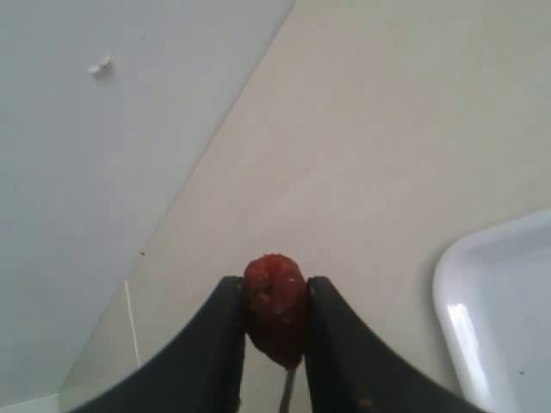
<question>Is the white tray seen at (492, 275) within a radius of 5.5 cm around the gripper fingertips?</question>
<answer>No.</answer>
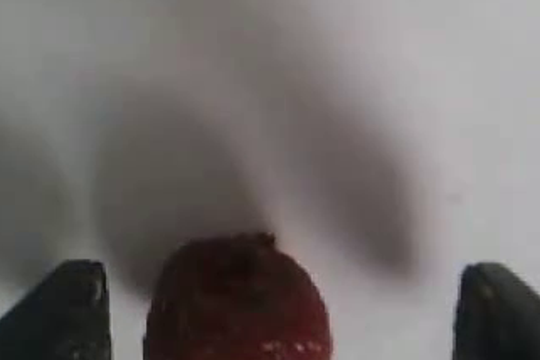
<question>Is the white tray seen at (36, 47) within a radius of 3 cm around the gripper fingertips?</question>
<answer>No.</answer>
